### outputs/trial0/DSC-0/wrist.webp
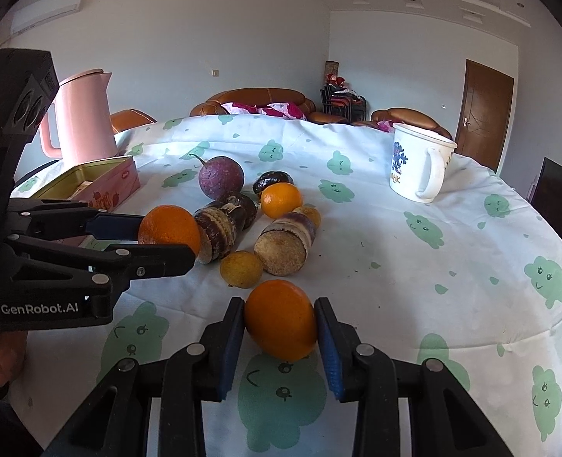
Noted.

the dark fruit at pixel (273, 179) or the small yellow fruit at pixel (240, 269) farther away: the dark fruit
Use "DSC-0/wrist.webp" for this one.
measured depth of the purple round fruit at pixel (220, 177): 0.236 metres
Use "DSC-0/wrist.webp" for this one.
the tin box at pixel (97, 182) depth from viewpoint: 0.212 metres
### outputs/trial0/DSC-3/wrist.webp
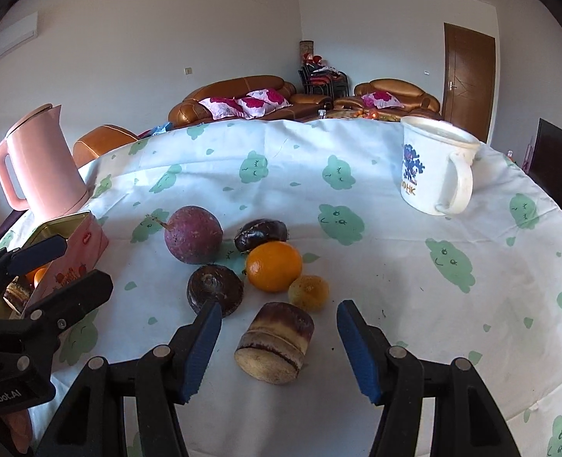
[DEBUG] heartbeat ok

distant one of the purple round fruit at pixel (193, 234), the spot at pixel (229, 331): the purple round fruit at pixel (193, 234)
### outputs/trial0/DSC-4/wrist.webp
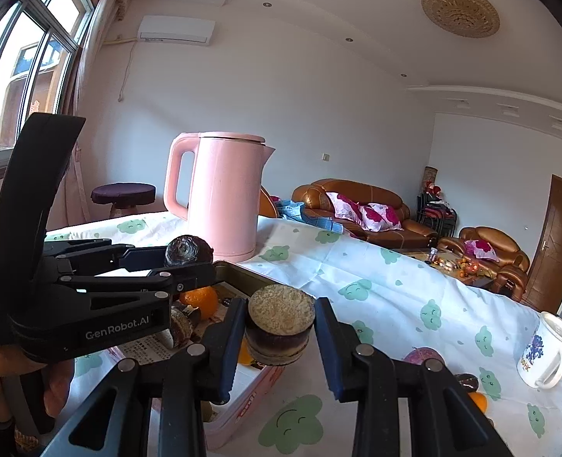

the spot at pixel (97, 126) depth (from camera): 1.697 metres
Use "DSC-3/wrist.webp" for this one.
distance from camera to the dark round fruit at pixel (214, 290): 0.151 metres
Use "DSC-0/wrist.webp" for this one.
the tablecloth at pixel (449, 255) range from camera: 0.195 metres
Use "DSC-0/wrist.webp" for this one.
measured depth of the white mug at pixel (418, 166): 0.267 metres
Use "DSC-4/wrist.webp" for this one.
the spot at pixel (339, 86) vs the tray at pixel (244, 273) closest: the tray at pixel (244, 273)
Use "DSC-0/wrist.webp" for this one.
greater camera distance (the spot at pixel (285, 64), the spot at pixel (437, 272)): the spot at pixel (285, 64)
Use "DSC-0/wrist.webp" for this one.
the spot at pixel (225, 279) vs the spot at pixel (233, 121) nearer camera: the spot at pixel (225, 279)
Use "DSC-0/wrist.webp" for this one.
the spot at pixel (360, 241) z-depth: 0.206 metres
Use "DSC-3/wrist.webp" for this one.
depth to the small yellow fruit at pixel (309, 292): 0.146 metres
